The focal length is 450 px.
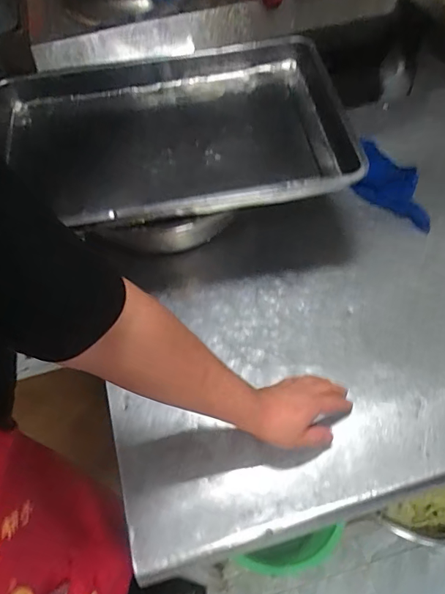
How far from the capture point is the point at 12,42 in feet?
4.28

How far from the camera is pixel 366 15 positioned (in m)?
1.39

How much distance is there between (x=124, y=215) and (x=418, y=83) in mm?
1266

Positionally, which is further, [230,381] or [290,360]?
[290,360]

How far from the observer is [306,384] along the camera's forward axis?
0.60 meters

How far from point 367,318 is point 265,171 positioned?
11.13 inches

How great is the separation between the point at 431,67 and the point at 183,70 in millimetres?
913

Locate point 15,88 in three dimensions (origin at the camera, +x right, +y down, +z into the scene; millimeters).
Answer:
(-379, -379, 866)

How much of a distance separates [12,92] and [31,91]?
0.116ft

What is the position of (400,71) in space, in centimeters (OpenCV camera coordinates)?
(57.4, -72.0, 148.8)

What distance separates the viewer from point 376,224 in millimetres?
823

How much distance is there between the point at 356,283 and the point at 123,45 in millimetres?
1029

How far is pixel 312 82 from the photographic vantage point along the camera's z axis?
86.1 cm

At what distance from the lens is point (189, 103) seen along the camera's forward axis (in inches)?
34.94

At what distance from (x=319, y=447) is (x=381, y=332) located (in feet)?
0.76

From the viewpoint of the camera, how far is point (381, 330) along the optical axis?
709mm

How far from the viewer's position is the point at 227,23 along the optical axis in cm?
140.3

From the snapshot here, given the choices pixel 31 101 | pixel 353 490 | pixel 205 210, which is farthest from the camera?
pixel 31 101

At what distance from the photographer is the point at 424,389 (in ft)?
2.10

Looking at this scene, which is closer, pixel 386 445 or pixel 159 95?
pixel 386 445

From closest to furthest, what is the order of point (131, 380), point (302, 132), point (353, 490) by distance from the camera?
point (131, 380) < point (353, 490) < point (302, 132)

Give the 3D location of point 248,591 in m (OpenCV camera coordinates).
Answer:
(0.071, 0.798, 1.182)

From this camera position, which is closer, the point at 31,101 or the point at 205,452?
the point at 205,452
